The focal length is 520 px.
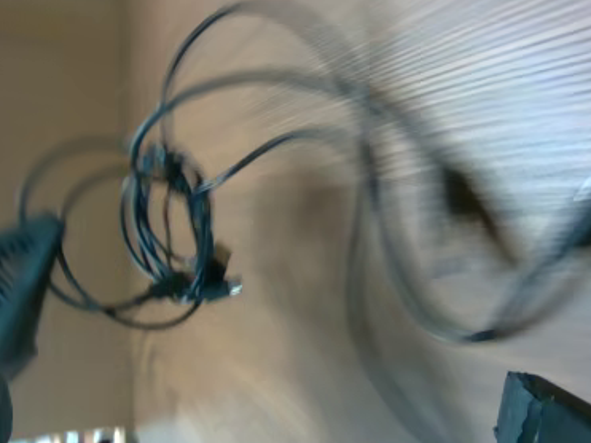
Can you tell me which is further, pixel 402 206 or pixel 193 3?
pixel 193 3

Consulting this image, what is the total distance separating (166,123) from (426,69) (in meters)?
0.431

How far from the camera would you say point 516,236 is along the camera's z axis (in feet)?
0.549

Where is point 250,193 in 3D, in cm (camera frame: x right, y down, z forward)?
(-3.2, -2.0, 36.4)

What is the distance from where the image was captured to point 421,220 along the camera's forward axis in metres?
0.206

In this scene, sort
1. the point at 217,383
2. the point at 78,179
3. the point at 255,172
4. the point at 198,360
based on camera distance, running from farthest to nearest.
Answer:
the point at 78,179, the point at 198,360, the point at 217,383, the point at 255,172

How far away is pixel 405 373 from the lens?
0.724ft

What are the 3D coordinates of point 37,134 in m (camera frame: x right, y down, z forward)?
(-0.426, -0.143, 0.820)

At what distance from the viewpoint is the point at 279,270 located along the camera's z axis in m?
0.326

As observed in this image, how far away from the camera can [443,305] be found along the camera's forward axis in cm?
19.8

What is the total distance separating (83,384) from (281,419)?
26.05 inches

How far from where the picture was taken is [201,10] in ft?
1.472

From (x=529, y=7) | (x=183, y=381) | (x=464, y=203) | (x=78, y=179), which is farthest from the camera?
(x=78, y=179)

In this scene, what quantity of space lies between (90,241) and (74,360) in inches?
8.09

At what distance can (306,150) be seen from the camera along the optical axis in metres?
0.288

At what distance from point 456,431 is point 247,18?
284mm

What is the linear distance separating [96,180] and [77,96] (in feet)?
0.478

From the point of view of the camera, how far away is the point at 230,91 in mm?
392

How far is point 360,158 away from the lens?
241 millimetres

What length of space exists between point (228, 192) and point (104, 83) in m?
0.575

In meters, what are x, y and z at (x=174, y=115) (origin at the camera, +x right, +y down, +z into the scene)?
(-0.131, -0.114, 0.548)

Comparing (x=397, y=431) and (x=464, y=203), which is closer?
(x=464, y=203)

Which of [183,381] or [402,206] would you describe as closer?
[402,206]
